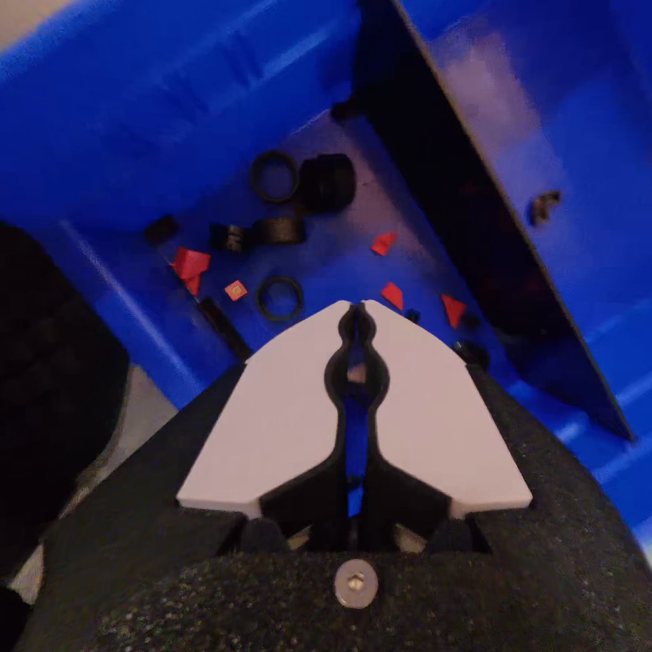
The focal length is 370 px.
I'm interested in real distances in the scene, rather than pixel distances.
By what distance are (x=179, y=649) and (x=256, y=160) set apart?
0.180 metres

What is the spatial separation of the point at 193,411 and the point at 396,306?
136 mm

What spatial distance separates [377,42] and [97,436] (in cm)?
22.5

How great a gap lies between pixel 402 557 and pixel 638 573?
0.118 ft

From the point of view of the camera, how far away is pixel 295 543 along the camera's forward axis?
0.145m

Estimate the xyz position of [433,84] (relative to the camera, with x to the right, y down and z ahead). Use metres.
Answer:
(0.036, -0.078, 0.116)

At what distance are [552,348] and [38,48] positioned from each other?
187mm

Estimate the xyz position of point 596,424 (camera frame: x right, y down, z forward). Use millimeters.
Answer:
(120, 44, 150)

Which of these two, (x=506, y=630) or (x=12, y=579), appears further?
(x=12, y=579)

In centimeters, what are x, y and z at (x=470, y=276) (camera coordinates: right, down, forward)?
(7.6, -2.5, 18.5)

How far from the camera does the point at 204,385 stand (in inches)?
6.42

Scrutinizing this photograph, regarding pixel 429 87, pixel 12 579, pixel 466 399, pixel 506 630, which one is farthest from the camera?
pixel 12 579

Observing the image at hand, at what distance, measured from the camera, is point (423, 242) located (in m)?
0.194

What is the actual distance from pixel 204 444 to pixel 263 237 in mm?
121

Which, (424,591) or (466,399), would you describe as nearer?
(424,591)

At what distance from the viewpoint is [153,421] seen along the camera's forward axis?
217mm

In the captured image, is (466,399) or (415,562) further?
(466,399)

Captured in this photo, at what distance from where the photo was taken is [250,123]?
16.1cm

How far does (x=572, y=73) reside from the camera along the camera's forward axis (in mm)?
179

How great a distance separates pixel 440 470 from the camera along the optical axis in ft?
0.220

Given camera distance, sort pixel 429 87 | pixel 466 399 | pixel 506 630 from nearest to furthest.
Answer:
pixel 506 630, pixel 466 399, pixel 429 87

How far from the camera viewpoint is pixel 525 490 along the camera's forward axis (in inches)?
2.46

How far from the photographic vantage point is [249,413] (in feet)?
0.271
